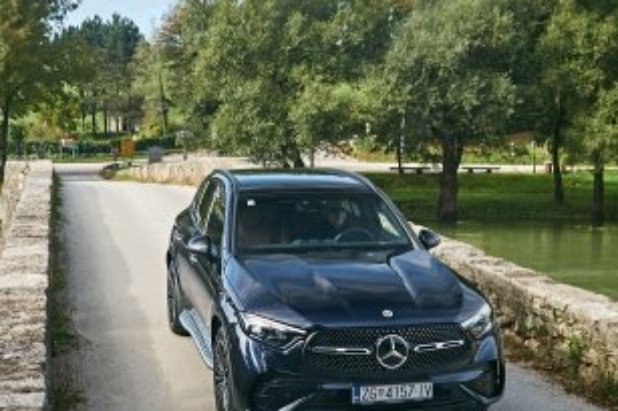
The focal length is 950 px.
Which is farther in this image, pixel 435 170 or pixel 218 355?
pixel 435 170

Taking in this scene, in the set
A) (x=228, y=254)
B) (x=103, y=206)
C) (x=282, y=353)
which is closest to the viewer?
(x=282, y=353)

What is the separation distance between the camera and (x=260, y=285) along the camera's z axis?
6.55 metres

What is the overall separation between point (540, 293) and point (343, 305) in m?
3.58

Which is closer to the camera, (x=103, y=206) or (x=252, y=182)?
(x=252, y=182)

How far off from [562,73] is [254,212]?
3060 cm

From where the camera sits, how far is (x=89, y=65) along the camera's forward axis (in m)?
52.6

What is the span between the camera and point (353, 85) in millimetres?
36594

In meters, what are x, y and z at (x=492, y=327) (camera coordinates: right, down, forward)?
(1.23, 0.82, 6.58)

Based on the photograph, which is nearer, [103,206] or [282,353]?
[282,353]

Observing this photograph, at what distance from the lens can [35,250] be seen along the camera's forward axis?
1179 centimetres

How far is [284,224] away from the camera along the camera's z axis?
7.73 metres

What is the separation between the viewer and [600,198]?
38.8m

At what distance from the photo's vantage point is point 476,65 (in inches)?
1411

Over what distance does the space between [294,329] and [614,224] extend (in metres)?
34.5

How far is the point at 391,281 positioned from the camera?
6.66 m

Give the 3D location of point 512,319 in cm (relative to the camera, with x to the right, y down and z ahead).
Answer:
(200, 113, 965)

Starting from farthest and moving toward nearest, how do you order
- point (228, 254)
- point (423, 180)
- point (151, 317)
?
1. point (423, 180)
2. point (151, 317)
3. point (228, 254)

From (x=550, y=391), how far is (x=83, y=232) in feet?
38.3

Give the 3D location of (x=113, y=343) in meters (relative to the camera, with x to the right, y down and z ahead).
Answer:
(-1.92, 1.36, 9.27)

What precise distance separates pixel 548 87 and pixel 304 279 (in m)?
32.0

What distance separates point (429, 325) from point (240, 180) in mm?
2648

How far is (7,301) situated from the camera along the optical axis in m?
8.71
